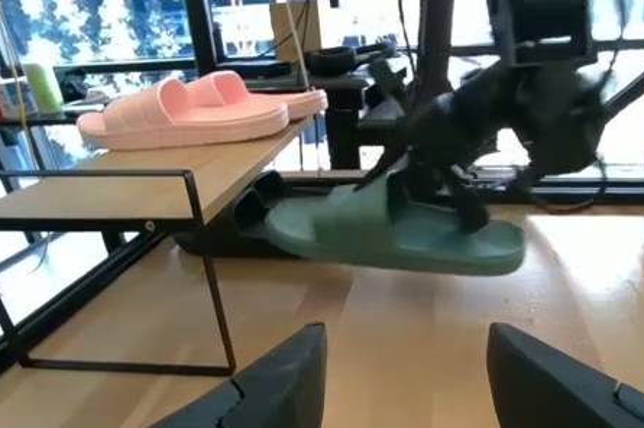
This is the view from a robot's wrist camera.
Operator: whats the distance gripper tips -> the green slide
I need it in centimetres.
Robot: 32.8 cm
